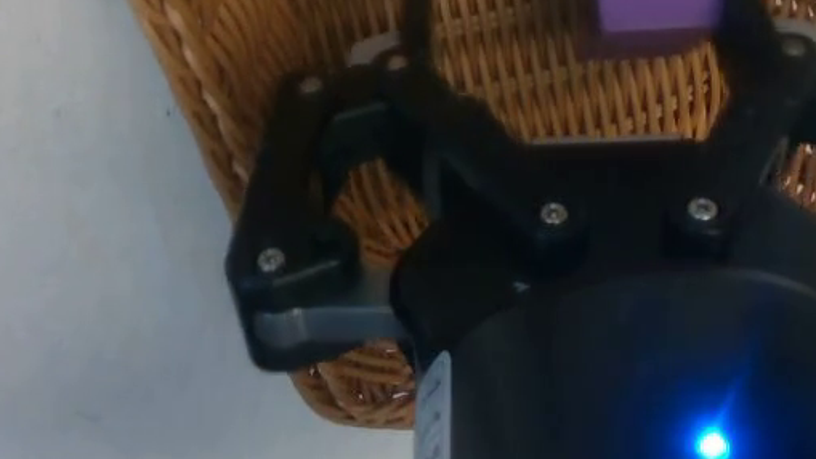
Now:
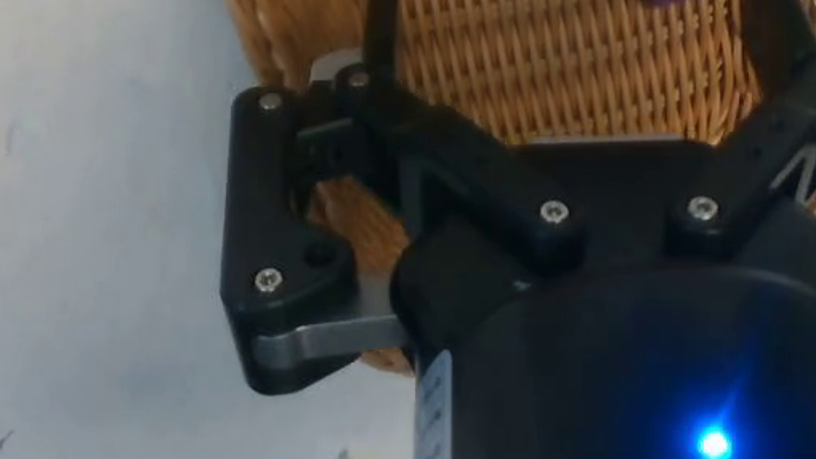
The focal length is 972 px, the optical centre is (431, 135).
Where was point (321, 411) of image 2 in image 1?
[285, 447]
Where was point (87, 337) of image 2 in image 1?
[26, 382]
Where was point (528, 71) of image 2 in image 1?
[496, 91]
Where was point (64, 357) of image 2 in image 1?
[3, 402]
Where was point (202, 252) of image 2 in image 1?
[148, 289]
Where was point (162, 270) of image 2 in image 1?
[105, 309]
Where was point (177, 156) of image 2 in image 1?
[113, 189]
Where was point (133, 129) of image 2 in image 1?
[63, 162]
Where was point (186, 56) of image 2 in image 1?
[118, 83]
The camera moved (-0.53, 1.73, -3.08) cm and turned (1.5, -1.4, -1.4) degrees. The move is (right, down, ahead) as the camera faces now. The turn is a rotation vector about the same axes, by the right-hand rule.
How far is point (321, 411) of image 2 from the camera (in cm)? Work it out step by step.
Same point in image 1: (285, 447)
Lens distortion: small
With the camera's turn undone = (285, 447) rotated by (-1.5, 1.4, 1.4) degrees = (300, 471)
Disparity in y = 471 - 411 = 60 px
Pixels from centre = 471 - 135 = 336 px
Depth = (focal length · move down - pixels from centre · move ahead) / disparity = (972 · 1.73 - 336 · (-3.08)) / 60 = (1681.56 - (-1034.88)) / 60 = 2716.44 / 60 = 45.3 cm
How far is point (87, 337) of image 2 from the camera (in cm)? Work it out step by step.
Same point in image 1: (26, 382)
Lens distortion: small
With the camera's turn undone = (26, 382) rotated by (-1.5, 1.4, 1.4) degrees = (45, 397)
Disparity in y = 397 - 337 = 60 px
Pixels from centre = 397 - 135 = 262 px
Depth = (focal length · move down - pixels from centre · move ahead) / disparity = (972 · 1.73 - 262 · (-3.08)) / 60 = (1681.56 - (-806.96)) / 60 = 2488.52 / 60 = 41.5 cm
